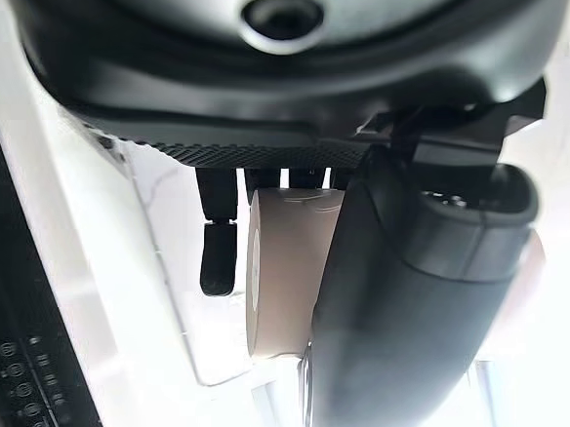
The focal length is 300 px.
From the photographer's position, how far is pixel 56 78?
5.5cm

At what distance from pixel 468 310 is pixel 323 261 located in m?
0.047

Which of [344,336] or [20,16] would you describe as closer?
[20,16]

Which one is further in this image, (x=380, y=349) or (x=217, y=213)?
(x=217, y=213)

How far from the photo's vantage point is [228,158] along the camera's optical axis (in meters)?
0.089

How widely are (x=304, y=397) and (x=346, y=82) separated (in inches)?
3.43

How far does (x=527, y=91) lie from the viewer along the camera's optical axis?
5.4 cm

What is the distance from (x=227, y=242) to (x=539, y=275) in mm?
125

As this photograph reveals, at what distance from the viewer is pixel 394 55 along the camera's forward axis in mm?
48

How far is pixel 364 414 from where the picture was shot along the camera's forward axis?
0.075 metres

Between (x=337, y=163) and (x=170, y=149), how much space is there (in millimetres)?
48

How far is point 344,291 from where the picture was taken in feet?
0.231

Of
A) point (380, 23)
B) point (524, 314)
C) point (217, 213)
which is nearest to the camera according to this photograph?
point (380, 23)

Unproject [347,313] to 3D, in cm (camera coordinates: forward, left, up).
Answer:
(7.1, -1.5, -2.4)

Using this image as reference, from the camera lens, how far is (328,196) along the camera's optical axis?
0.376ft

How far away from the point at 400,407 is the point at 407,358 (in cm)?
1.6

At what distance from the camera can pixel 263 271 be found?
9.8 centimetres

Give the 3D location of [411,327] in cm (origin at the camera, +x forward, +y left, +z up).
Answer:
(6.5, -2.8, -2.5)

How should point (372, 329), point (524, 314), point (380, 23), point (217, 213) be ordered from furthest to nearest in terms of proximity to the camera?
point (217, 213), point (524, 314), point (372, 329), point (380, 23)

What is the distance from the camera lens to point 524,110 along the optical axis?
0.055 metres

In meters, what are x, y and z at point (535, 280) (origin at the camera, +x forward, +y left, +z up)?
(0.094, -0.081, -0.022)

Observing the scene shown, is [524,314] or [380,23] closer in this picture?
[380,23]

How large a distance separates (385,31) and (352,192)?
30 mm
